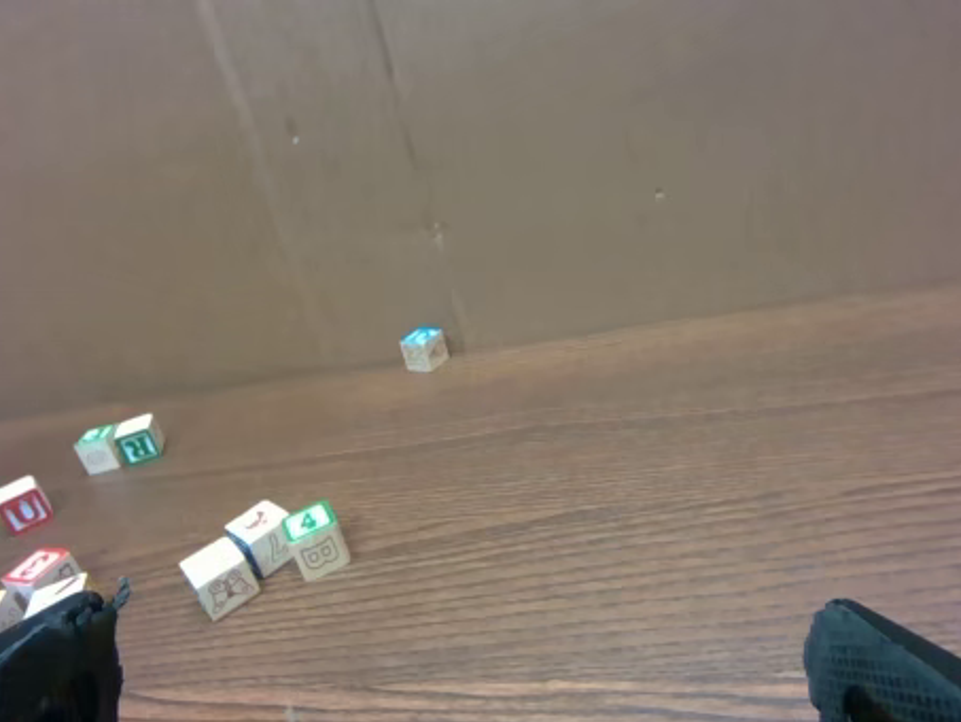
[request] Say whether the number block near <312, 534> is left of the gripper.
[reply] yes
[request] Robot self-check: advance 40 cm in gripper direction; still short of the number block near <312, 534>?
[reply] no
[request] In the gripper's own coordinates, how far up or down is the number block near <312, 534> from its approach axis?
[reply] 17.3 cm down
